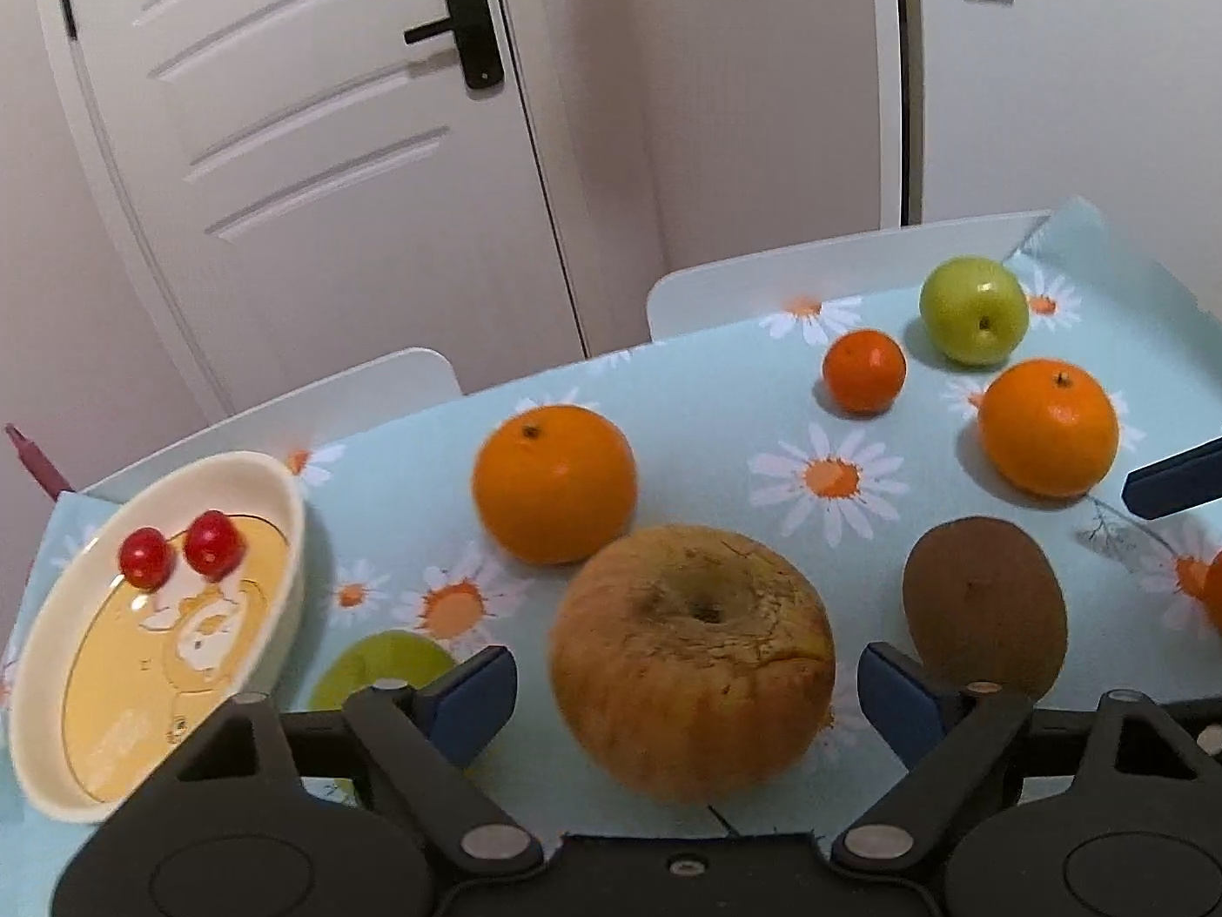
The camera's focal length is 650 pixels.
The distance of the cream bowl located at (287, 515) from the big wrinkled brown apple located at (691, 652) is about 0.209 m.
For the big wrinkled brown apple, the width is 0.063 m.
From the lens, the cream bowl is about 0.244 m away.
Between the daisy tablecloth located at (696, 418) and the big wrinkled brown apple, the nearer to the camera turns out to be the big wrinkled brown apple.
